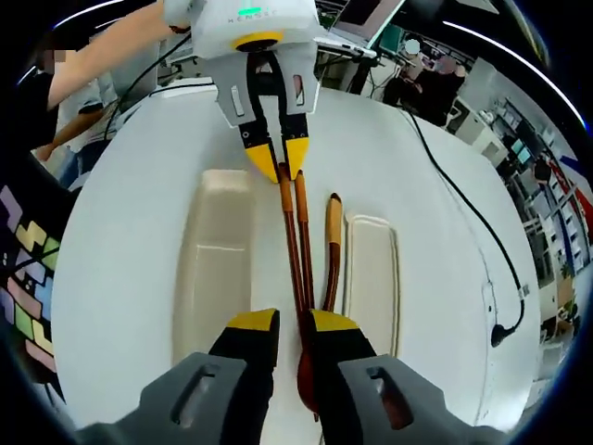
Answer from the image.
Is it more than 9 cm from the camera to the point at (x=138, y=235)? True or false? True
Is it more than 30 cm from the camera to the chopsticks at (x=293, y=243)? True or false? False
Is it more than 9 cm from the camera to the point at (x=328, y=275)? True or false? True
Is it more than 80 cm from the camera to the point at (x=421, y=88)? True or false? True
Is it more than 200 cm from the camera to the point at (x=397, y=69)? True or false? False
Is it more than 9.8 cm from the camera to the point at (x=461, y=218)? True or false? True
